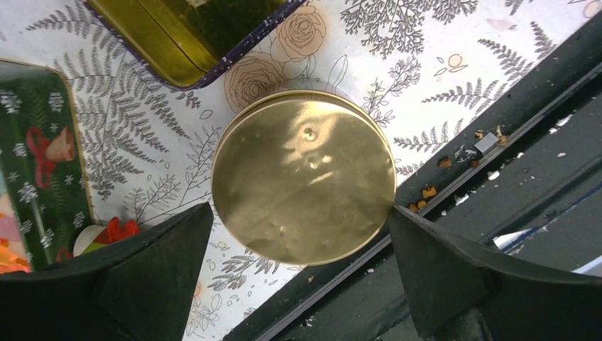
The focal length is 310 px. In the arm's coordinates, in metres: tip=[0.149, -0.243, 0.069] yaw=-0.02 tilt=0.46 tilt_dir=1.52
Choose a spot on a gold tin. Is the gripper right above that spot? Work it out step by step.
Gold tin: pixel (304, 185)
Where the gripper would land: (298, 212)
Error right in the image ≈ 0.003 m
Error up in the image ≈ 0.019 m
Image right, in the arm's axes = (cos(yaw), sin(yaw)) = (cos(-0.02), sin(-0.02)) = (1.000, -0.020)
Image up, in the arm's axes = (-sin(yaw), cos(yaw)) = (0.020, 1.000)
Move = error right · image right + error up · image up = 0.003 · (1.000, -0.020) + 0.019 · (0.020, 1.000) = (0.003, 0.019) m
New position = tip + move = (0.149, -0.243) + (0.003, 0.019) = (0.152, -0.224) m
Distance to move = √(0.003² + 0.019²) = 0.019 m
Lined up (within 0.02 m)? 0.019 < 0.02, so yes
